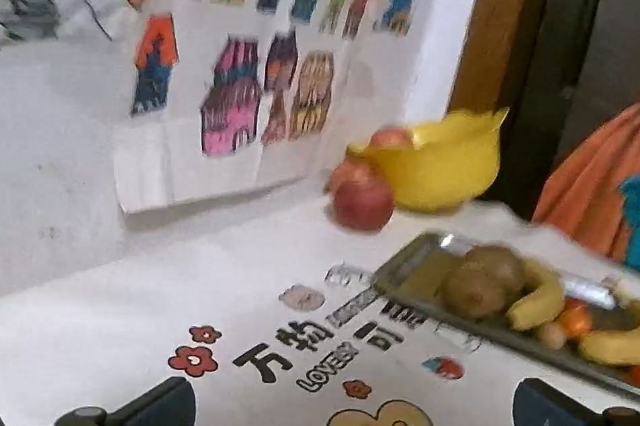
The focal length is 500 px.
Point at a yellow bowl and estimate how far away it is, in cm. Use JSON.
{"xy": [452, 160], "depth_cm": 59.2}
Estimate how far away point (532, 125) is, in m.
0.955
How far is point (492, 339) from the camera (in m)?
0.406
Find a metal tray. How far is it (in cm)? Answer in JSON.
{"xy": [411, 278], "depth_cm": 48.4}
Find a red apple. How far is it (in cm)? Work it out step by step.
Pixel: (362, 206)
Edges: (332, 211), (393, 200)
Size in the image = sqrt((393 - 332)**2 + (211 - 200)**2) = 62 px
Real size ~ 6.9 cm
Distance = focal length * real size / size in the image = 500 * 6.9 / 62 = 55.6 cm
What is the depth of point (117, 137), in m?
0.336
